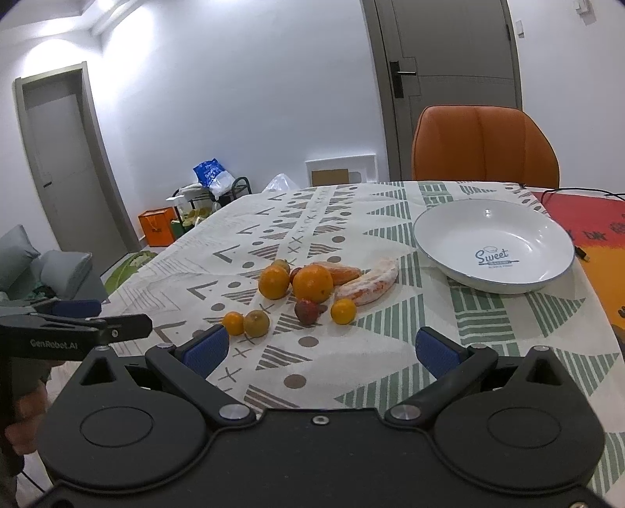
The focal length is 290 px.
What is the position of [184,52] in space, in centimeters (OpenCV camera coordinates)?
(-103.1, -154.5, 161.4)

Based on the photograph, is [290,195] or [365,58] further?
[365,58]

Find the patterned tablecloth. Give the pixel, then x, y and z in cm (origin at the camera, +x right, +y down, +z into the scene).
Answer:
[352, 371], at (2.6, 9.4, 22.9)

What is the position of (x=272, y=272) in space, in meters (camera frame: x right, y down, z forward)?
(-0.055, 0.017, 0.326)

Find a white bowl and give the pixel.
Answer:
(494, 281)

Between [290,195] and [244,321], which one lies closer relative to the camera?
[244,321]

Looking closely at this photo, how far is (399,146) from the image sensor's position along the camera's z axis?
1668mm

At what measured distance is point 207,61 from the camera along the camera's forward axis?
162.8 centimetres

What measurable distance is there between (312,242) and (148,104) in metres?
2.43

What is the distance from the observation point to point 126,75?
5.809 feet

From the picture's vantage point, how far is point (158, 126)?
199.8cm

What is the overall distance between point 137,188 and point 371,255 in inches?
111.67

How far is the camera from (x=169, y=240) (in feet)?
7.82

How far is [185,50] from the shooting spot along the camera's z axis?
5.238 feet

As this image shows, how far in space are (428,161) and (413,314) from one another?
59.5cm

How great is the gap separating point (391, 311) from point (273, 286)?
5.22 inches

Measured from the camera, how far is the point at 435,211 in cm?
38.0

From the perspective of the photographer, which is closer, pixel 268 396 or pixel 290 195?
pixel 268 396

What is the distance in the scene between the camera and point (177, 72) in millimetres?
1707
